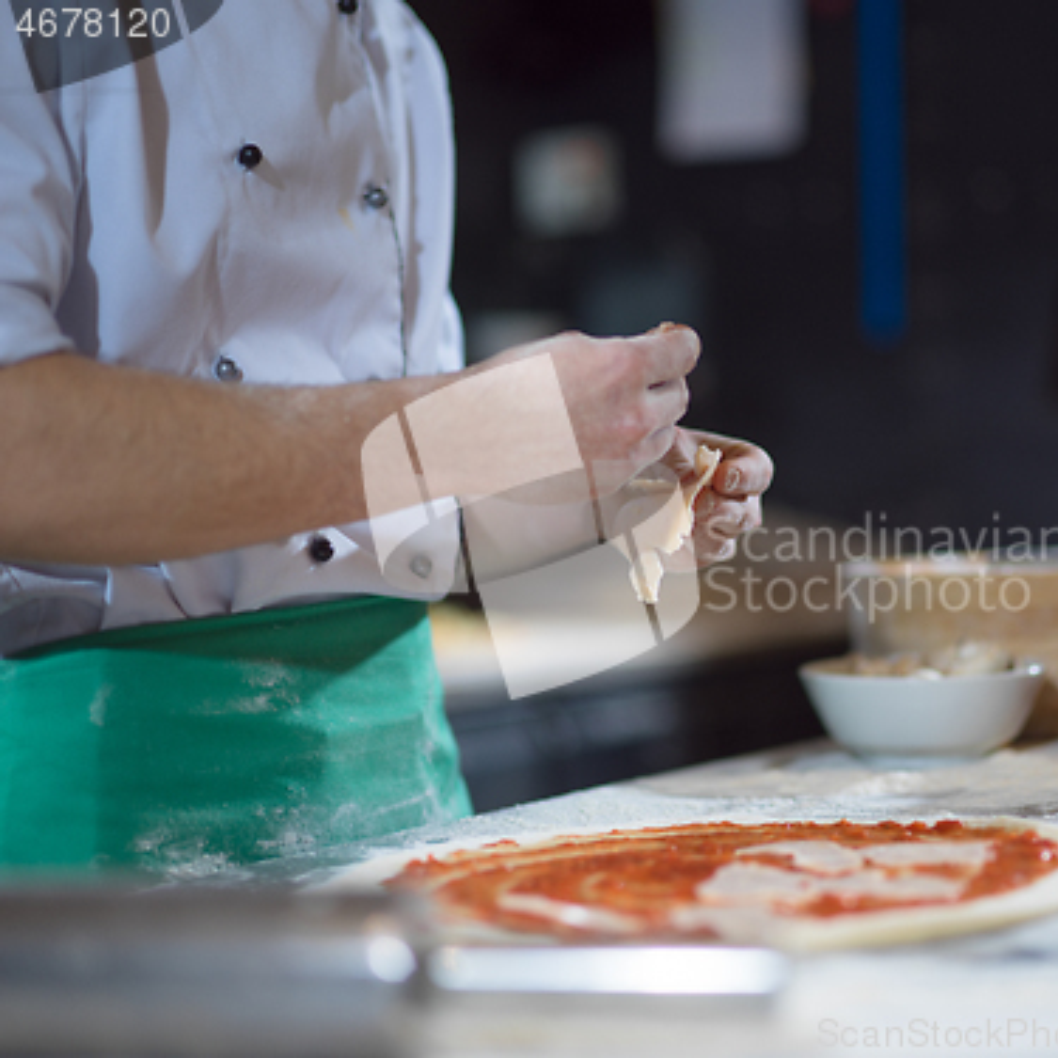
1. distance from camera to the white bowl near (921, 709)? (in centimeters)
121.5
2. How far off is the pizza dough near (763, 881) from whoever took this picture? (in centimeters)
89.7
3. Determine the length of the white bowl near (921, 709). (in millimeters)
133
